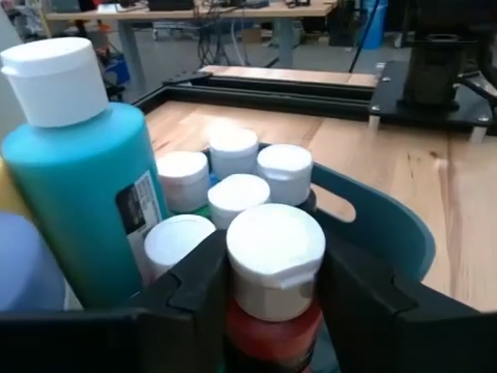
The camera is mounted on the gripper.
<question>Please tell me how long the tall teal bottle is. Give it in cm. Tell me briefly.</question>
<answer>Probably 9.2 cm.</answer>
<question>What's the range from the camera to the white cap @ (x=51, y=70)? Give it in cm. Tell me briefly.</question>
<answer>Roughly 9.7 cm.</answer>
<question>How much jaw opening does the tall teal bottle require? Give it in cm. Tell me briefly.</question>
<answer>It measures about 4.5 cm.</answer>
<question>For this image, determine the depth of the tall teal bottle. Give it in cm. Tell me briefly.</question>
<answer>I'd estimate 10.0 cm.</answer>
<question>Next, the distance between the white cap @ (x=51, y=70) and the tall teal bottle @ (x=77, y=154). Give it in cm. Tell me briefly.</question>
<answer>Approximately 2.5 cm.</answer>
